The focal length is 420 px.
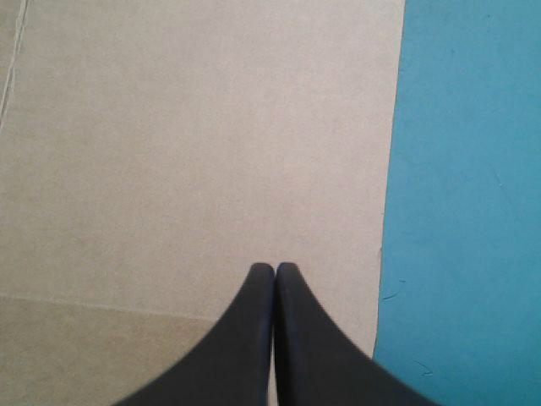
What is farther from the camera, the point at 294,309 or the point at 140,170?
the point at 140,170

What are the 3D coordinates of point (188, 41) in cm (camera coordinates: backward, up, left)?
(-31.4, 10.6, 6.0)

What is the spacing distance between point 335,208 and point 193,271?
0.364 feet

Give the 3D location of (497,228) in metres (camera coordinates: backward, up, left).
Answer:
(-0.308, -0.033, -0.167)

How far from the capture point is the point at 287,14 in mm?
321

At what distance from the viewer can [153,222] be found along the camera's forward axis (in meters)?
0.296

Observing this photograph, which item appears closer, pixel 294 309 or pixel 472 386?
pixel 294 309

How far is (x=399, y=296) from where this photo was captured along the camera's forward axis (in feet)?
0.979

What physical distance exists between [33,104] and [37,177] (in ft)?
0.173

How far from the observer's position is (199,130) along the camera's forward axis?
30.6cm

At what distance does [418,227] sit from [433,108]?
9.0cm

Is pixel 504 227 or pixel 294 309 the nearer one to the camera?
pixel 294 309

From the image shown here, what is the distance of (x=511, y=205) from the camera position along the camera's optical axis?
31.1cm

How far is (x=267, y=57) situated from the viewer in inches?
12.44

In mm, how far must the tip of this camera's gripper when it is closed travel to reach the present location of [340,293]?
187

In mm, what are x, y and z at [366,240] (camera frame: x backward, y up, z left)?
(-303, -42, -70)

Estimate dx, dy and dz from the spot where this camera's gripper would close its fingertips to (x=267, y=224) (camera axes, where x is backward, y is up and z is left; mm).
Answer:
(-178, 2, 3)

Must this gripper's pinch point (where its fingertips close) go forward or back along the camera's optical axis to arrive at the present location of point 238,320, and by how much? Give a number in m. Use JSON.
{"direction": "back", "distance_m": 0.036}

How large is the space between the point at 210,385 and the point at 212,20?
0.299m

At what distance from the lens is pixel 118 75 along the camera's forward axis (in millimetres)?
308

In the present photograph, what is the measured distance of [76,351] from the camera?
0.282 meters

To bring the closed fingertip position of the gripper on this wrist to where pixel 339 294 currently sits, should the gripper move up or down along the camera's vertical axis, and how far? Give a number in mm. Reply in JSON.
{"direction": "down", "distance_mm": 47}

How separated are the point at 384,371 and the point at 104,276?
25.9 cm

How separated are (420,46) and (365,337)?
0.220m

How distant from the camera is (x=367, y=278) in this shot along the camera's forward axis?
0.981ft
